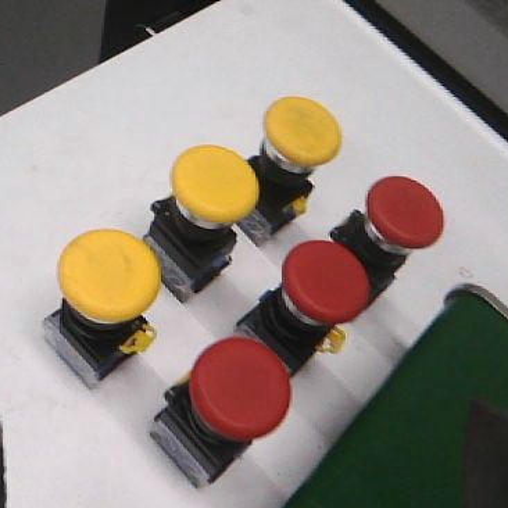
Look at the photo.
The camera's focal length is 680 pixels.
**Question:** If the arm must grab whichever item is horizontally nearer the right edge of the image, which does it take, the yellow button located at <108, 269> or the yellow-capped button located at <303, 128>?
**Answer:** the yellow-capped button

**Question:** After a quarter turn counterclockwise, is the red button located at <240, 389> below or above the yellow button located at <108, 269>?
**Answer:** above

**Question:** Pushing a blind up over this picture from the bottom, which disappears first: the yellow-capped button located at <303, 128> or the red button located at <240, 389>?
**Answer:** the red button

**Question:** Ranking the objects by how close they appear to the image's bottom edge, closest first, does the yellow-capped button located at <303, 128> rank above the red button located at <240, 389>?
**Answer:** no

